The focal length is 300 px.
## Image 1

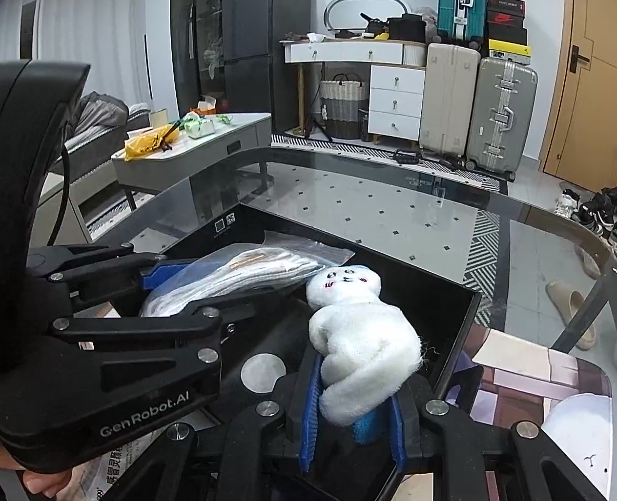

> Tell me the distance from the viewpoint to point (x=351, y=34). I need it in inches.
It's roughly 62.4 inches from the lens.
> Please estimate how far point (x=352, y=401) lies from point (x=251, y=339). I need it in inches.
Straight line: 5.0 inches.
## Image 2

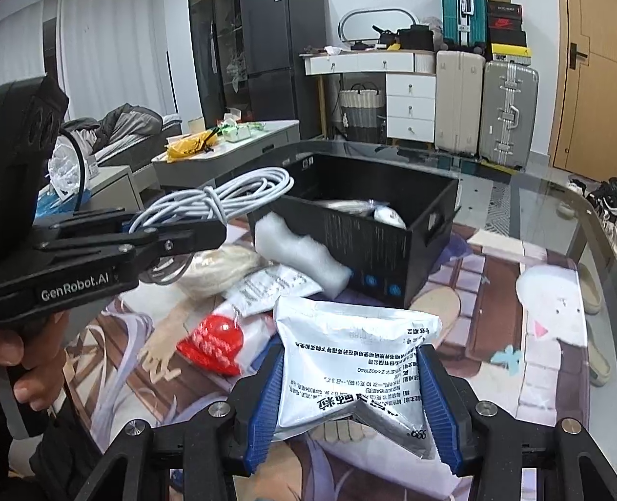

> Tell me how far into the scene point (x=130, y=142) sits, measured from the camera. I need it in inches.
The depth is 61.6 inches.
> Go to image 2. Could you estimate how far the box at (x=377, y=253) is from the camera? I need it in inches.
8.4 inches from the camera.
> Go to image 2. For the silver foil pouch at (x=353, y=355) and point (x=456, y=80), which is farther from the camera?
Probably point (x=456, y=80).
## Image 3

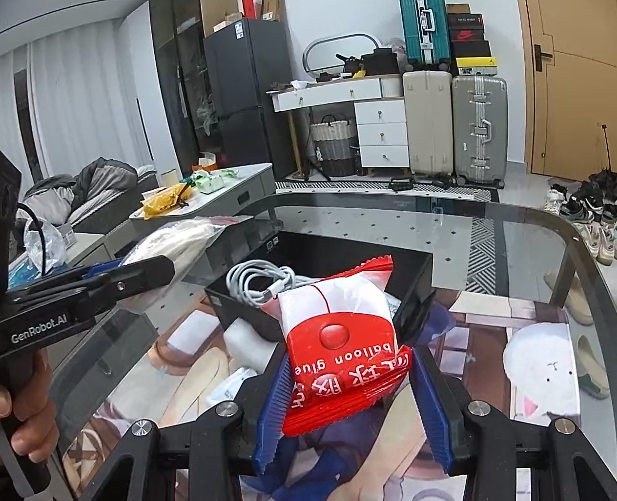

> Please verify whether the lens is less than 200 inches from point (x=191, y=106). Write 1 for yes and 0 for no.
1
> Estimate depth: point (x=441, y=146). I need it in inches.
I'd estimate 66.8 inches.
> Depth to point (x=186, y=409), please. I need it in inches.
Approximately 9.2 inches.
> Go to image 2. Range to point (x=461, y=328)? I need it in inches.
7.9 inches or so.
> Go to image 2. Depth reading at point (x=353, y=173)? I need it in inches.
Close to 13.0 inches.
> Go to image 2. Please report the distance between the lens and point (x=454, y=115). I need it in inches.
It's 63.5 inches away.
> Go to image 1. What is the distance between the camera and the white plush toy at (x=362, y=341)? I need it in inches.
Maybe 3.4 inches.
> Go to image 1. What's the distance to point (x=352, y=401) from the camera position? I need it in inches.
About 3.2 inches.
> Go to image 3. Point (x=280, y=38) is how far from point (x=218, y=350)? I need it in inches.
About 103.6 inches, straight-line.
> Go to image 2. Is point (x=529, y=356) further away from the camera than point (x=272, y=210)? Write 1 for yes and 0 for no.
0
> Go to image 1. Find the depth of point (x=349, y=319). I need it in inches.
It's roughly 3.7 inches from the lens.
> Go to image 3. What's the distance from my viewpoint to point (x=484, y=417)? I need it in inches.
Roughly 2.4 inches from the viewpoint.
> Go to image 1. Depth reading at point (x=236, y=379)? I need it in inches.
Somewhere near 6.8 inches.
